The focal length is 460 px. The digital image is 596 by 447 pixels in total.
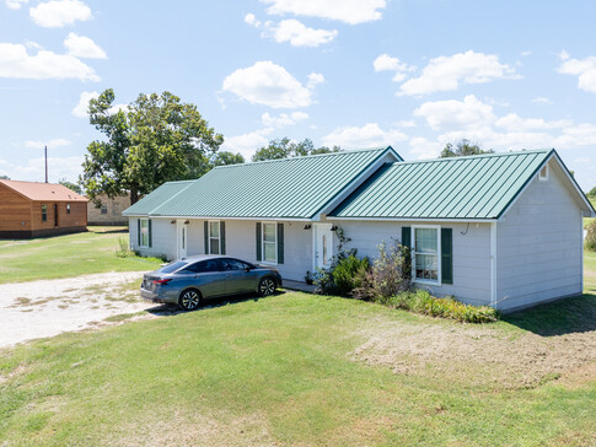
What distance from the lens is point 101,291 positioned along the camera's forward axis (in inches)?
735

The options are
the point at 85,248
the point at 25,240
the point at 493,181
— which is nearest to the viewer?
the point at 493,181

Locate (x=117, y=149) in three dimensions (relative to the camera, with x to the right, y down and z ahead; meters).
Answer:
(-19.76, -8.21, 51.61)

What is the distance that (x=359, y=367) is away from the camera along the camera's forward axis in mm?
9158

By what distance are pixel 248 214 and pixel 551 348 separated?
13.2 meters

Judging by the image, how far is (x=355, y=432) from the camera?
265 inches

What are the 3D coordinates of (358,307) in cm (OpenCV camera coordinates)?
(187, 259, 1402)

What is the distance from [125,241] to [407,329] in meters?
28.9

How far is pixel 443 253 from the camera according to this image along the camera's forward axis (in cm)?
1377

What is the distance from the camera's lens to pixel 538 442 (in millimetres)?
6273

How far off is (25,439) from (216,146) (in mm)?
53602

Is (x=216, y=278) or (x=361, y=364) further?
(x=216, y=278)

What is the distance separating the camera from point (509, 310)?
42.7 feet

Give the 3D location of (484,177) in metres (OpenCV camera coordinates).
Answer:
(6.03, -1.49, 14.28)

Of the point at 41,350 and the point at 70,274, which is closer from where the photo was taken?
the point at 41,350

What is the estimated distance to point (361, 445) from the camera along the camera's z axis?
6.42 meters

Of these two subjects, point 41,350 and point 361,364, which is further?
point 41,350

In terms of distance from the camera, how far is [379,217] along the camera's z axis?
600 inches

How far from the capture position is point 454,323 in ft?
38.9

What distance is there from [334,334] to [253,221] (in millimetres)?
10610

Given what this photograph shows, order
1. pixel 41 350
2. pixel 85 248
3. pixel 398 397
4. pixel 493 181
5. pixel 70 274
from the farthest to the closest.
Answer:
pixel 85 248 → pixel 70 274 → pixel 493 181 → pixel 41 350 → pixel 398 397

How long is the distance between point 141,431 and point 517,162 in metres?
12.9

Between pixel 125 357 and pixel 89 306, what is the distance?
21.7ft
